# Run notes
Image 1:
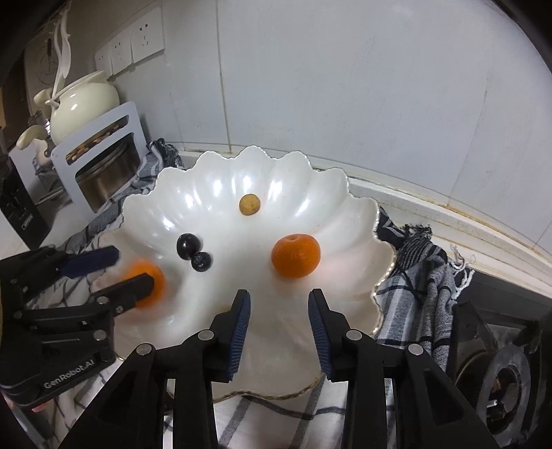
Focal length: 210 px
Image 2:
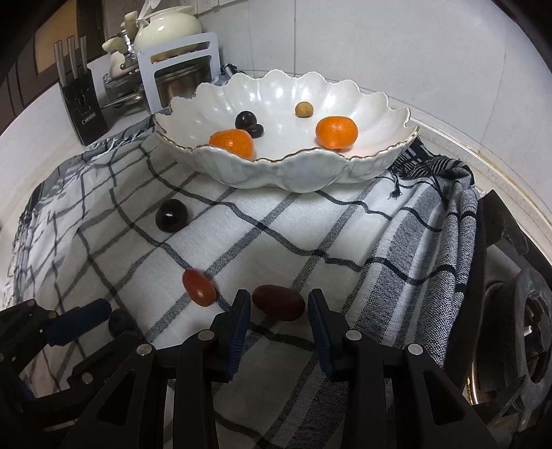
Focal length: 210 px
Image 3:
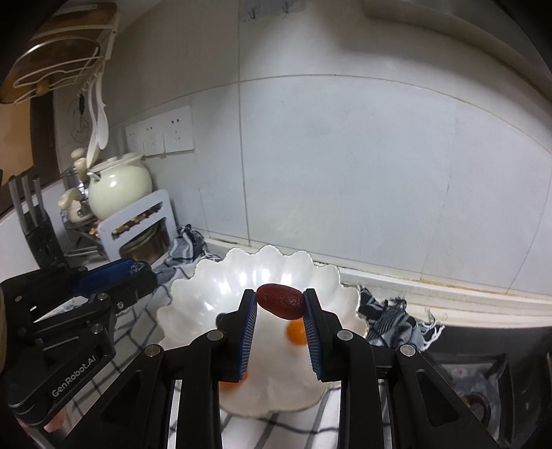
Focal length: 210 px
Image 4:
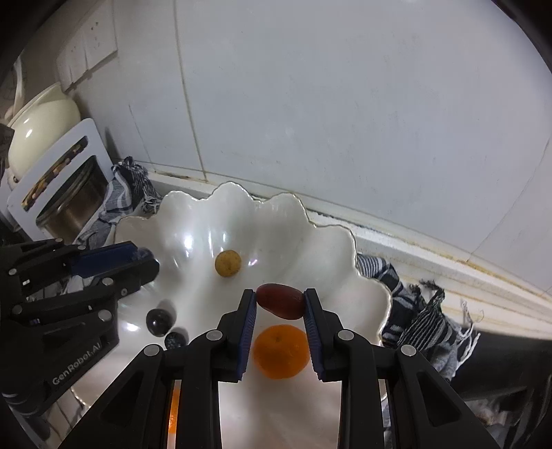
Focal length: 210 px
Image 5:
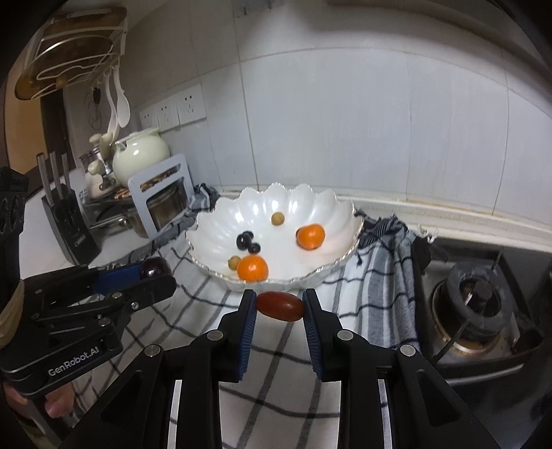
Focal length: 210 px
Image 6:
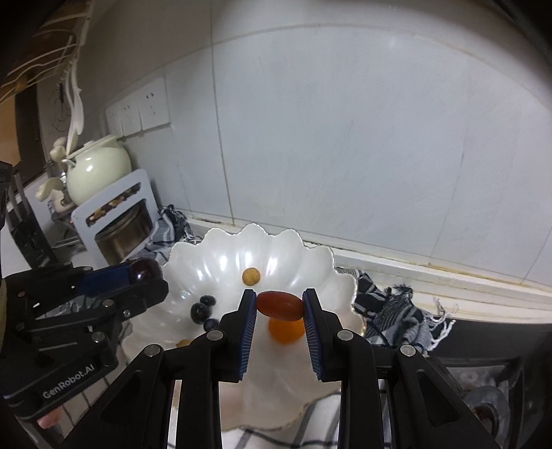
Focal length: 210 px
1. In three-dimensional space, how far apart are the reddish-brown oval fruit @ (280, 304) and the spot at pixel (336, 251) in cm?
roughly 22.6 cm
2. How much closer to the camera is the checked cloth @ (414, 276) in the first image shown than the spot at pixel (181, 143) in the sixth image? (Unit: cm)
12.0 cm
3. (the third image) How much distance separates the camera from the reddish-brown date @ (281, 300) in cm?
roughly 11.4 cm
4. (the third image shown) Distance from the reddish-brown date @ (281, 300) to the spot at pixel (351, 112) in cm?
roughly 26.3 cm
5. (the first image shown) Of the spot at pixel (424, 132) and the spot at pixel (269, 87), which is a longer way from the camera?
the spot at pixel (269, 87)
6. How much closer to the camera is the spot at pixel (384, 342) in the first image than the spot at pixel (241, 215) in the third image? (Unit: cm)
25.1 cm
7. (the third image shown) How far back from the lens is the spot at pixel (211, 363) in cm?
roughly 6.4 cm
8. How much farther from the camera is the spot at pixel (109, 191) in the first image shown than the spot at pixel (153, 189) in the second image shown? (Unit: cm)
9.5 cm
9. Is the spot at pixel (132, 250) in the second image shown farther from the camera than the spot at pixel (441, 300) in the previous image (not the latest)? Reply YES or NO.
NO
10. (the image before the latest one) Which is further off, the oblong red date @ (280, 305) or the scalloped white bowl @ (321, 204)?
the scalloped white bowl
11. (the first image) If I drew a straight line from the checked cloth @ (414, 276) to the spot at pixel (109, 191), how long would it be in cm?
roughly 49.3 cm
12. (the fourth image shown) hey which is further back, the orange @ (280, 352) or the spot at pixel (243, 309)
the orange @ (280, 352)
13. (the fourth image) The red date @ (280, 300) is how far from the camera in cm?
roughly 11.4 cm
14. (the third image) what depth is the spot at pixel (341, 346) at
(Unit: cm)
roughly 7.3 cm
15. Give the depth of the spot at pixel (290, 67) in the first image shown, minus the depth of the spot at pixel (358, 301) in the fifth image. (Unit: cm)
-7.2 cm
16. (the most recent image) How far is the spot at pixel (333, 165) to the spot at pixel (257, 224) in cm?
roughly 16.6 cm
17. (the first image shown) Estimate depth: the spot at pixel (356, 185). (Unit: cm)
roughly 26.7 cm
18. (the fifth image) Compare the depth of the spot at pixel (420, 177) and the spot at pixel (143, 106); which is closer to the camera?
the spot at pixel (420, 177)
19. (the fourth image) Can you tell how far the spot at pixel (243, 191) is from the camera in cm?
roughly 20.9 cm
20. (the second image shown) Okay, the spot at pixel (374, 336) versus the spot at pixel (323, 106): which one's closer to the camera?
the spot at pixel (374, 336)
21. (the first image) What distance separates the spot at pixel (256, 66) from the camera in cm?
roughly 20.3 cm
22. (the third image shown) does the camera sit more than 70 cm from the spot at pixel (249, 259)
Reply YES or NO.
NO
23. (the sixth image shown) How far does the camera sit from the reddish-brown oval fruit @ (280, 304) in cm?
roughly 11.4 cm
